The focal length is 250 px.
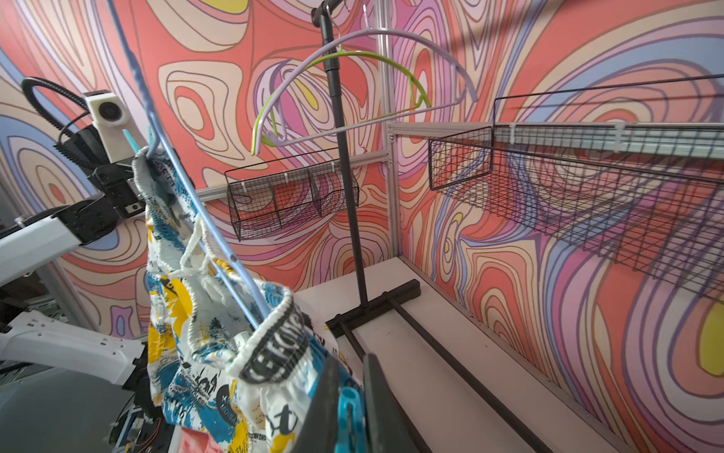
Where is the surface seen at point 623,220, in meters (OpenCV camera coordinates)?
(0.402, -0.007, 0.371)

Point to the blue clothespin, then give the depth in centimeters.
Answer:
(347, 418), 7.4 centimeters

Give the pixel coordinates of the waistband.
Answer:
(273, 353)

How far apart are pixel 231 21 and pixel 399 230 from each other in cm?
78.6

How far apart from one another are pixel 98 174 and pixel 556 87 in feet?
2.225

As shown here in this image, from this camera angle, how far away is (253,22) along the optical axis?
66.0cm

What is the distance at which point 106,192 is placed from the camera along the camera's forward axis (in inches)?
13.07

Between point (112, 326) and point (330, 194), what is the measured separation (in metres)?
0.759

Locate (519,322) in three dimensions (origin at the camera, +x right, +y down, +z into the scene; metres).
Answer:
(0.386, 0.204, 0.574)

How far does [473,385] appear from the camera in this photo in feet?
1.642

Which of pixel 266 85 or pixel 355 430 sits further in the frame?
pixel 266 85

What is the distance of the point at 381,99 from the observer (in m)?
0.839

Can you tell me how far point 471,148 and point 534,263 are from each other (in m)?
0.268

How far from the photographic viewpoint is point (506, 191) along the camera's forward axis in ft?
1.767

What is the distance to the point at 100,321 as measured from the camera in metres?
0.746

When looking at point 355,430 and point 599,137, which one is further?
point 599,137

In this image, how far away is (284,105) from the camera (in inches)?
29.36

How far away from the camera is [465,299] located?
729 millimetres

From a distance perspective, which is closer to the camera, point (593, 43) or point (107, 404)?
point (593, 43)
